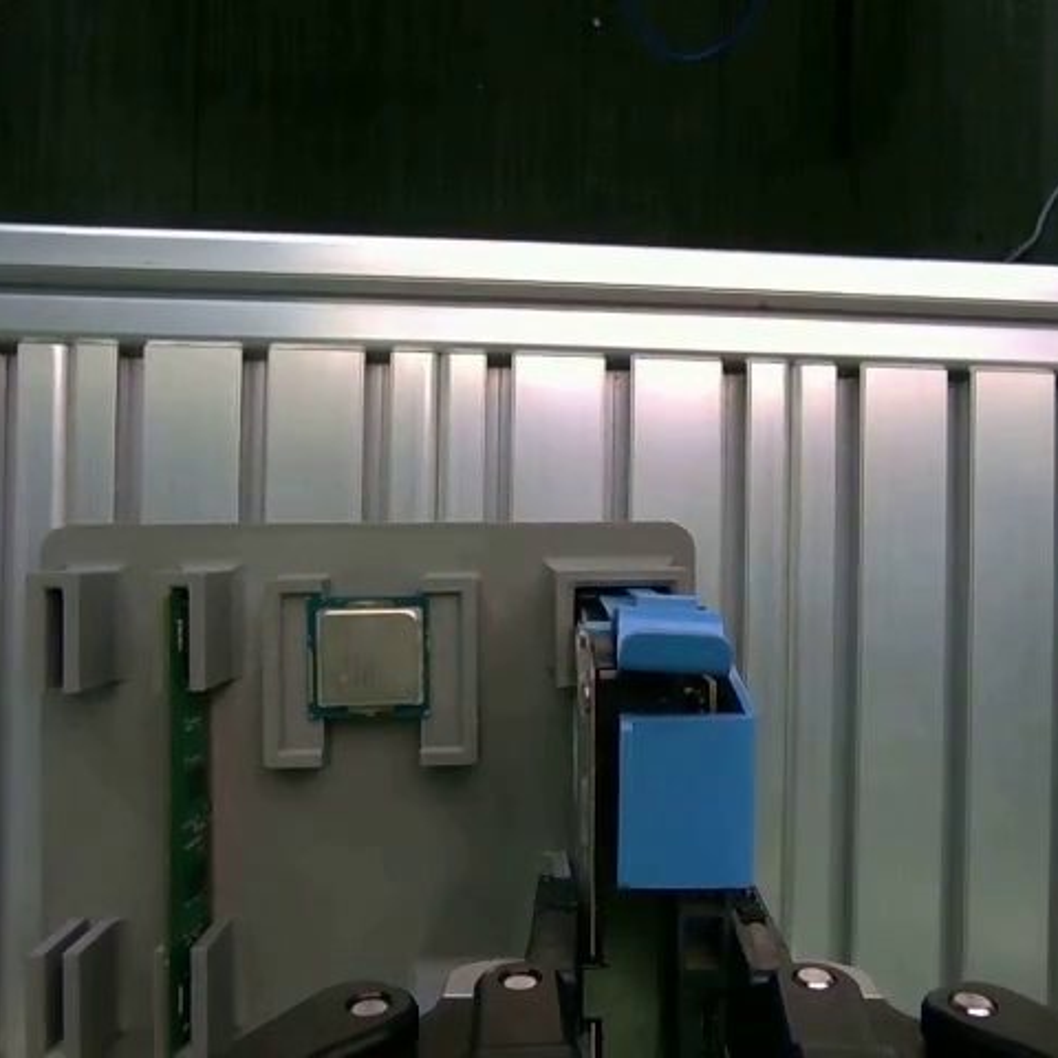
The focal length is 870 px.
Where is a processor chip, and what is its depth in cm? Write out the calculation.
Location: (366, 640)
Opposite edges: (368, 598), (368, 715)
Span in pixels = 715 - 598 = 117 px
True span ≈ 3.6 cm
Depth = focal length × true span / span in pixels = 870 × 3.6 / 117 = 26.8 cm
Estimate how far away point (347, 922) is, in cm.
27.7
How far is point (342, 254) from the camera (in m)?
0.286
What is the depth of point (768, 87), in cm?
111.0
